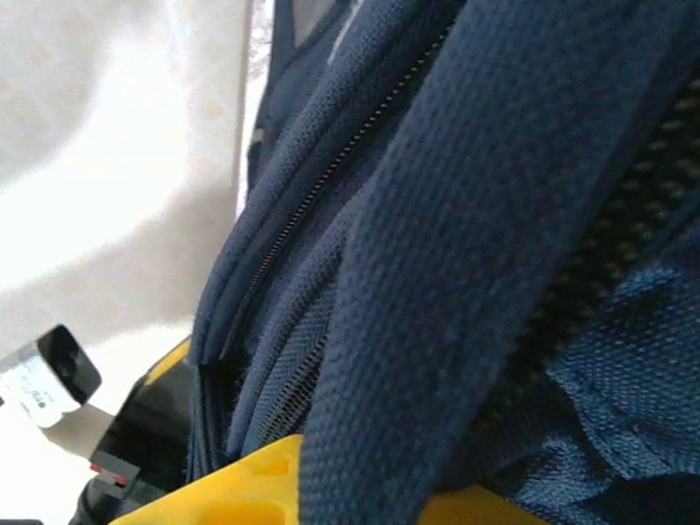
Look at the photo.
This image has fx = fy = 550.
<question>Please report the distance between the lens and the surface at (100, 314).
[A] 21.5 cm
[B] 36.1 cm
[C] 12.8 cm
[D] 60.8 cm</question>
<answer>D</answer>
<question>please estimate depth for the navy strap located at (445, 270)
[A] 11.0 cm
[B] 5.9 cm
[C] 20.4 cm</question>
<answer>B</answer>
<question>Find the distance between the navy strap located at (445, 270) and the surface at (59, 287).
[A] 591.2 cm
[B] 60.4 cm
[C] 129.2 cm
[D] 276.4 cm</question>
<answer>B</answer>
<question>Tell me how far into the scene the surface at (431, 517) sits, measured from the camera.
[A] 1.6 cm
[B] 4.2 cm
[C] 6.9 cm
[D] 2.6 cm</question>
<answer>C</answer>
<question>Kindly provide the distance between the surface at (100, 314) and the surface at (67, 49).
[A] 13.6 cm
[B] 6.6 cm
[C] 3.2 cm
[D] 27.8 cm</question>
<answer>D</answer>
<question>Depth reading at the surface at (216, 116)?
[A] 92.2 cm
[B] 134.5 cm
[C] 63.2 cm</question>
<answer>C</answer>
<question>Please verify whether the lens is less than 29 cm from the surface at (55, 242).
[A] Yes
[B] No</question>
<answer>B</answer>
